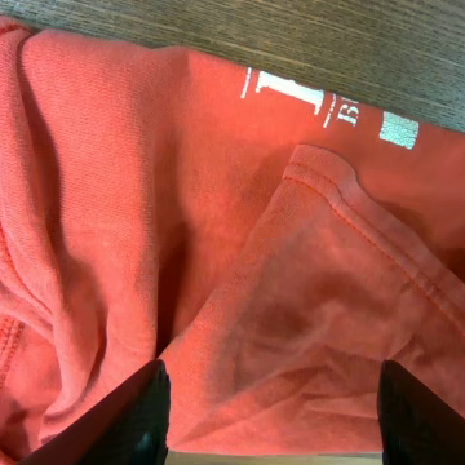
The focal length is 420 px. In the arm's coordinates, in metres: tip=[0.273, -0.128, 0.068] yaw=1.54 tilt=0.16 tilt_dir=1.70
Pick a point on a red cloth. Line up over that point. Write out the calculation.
Red cloth: pixel (206, 217)
Spot straight below the gripper: (249, 266)
Gap right in the picture ~ -0.013 m
Gap up in the picture ~ 0.014 m
Picture right, in the arm's axes = (cos(yaw), sin(yaw)) = (cos(1.54), sin(1.54)) = (0.031, 1.000)
Picture up, in the arm's axes = (-sin(yaw), cos(yaw)) = (-1.000, 0.031)
Move = gap right * picture right + gap up * picture up = -0.013 * (0.031, 1.000) + 0.014 * (-1.000, 0.031) = (-0.014, -0.013) m
Target = tip + move = (0.273, -0.128) + (-0.014, -0.013) = (0.259, -0.141) m
Length of the move = sqrt((-0.014)**2 + (-0.013)**2) = 0.019 m
Lined up to begin with (within 0.02 m)? 0.019 < 0.02, so yes
